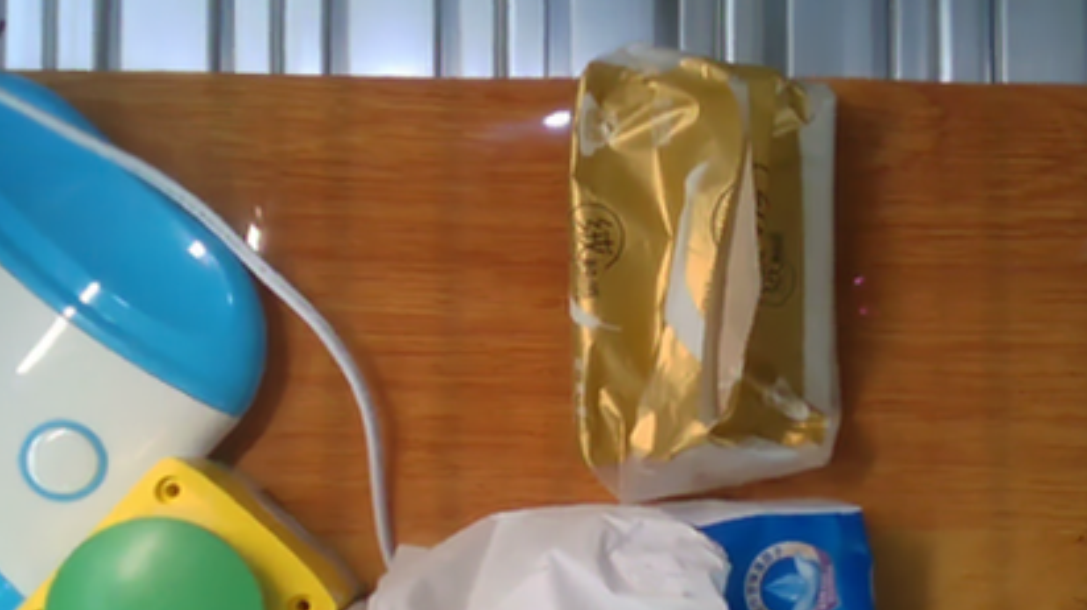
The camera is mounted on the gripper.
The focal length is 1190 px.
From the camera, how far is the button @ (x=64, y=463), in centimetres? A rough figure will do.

About 39 cm from the camera.

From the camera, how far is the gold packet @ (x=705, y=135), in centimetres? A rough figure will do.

About 39 cm from the camera.

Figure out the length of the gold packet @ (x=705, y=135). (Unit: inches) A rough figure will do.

Best guess, 6 in.

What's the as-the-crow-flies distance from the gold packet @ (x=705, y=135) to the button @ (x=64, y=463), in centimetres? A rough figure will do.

About 23 cm, straight-line.

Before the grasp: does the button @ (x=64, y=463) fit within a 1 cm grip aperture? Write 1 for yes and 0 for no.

0

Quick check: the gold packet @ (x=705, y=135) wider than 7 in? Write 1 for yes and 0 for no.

0

